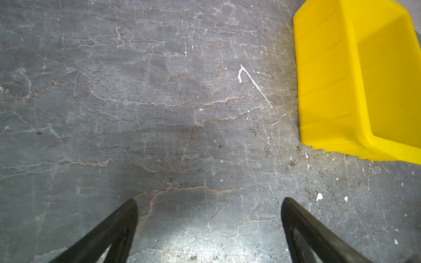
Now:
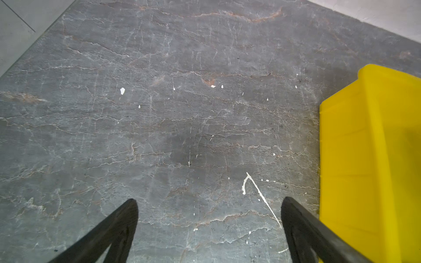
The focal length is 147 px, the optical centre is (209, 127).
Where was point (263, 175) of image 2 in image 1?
[255, 68]
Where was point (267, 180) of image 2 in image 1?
[258, 72]
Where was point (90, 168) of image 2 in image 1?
[65, 49]
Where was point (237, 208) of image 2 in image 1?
[235, 93]
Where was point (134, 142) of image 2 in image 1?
[119, 26]
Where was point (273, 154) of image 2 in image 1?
[261, 52]
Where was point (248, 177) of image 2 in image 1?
[242, 68]
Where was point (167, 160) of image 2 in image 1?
[162, 48]
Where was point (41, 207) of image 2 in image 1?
[0, 88]
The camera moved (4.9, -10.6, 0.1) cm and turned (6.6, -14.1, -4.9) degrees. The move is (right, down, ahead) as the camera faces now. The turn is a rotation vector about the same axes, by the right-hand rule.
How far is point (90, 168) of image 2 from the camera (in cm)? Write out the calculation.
Same point in image 1: (65, 49)
Lens distortion: small, but non-square pixels can throw off triangulation
Depth ≈ 17.3 cm
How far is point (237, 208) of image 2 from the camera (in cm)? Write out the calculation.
Same point in image 1: (235, 93)
Lens distortion: small, but non-square pixels can throw off triangulation
Depth ≈ 17.7 cm
